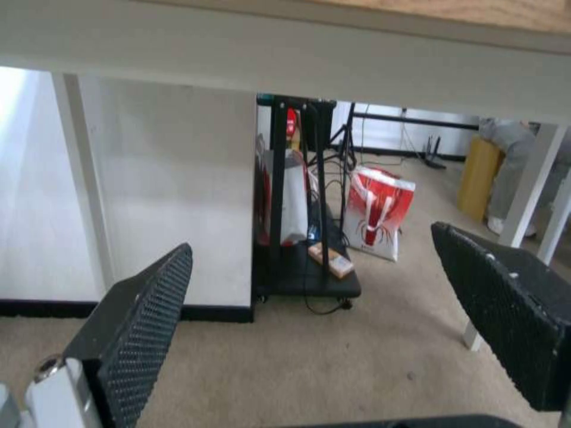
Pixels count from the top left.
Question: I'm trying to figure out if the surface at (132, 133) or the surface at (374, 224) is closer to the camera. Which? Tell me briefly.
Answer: The surface at (132, 133), by the look of it.

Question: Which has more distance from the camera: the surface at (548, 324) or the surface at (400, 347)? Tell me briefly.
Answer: Probably the surface at (400, 347).

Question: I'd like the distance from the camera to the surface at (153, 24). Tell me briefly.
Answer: I'd say 17.4 centimetres.

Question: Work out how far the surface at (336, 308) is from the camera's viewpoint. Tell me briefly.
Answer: Estimated at 111.3 centimetres.

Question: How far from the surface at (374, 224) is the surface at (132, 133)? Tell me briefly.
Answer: Straight line: 103.6 centimetres.

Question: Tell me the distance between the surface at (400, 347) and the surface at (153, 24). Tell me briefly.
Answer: About 103.8 centimetres apart.

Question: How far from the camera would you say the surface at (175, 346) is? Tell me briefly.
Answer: 90.3 centimetres or so.

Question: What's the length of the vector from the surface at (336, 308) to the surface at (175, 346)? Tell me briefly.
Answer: Roughly 57.9 centimetres.

